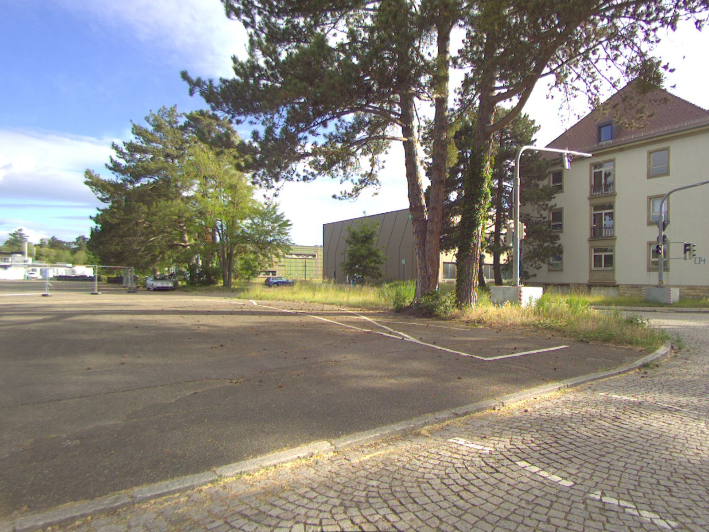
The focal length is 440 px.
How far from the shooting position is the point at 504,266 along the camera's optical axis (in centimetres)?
3601

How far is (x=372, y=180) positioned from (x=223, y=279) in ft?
85.9

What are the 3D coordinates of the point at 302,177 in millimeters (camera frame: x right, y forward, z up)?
(-2328, 19778, 3825)

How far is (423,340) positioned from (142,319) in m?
6.76

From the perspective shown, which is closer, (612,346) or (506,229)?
(612,346)

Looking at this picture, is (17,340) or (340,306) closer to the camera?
(17,340)

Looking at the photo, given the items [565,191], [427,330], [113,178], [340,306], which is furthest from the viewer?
[113,178]

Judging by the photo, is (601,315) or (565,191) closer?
(601,315)

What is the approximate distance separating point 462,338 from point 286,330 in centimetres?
389

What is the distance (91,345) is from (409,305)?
9.40 meters

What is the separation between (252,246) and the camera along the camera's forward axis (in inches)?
1730

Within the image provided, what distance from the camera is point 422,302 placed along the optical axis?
14.1 metres

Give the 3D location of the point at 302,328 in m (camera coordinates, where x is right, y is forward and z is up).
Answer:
(-1.23, 10.36, -1.42)

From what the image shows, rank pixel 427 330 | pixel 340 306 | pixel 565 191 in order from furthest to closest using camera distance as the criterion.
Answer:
pixel 565 191 → pixel 340 306 → pixel 427 330

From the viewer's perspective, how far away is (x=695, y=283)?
31.3m

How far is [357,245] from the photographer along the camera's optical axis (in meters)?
43.8

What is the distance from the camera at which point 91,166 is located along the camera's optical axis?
4234 cm

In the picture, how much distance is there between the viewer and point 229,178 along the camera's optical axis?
38.4m

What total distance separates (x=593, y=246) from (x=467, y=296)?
30.1 meters

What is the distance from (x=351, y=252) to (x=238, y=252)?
11.1 meters

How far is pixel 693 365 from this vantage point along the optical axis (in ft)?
24.2

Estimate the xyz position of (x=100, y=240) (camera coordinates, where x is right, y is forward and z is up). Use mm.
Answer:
(-25675, 44478, 2464)

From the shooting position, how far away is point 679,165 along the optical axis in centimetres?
3217
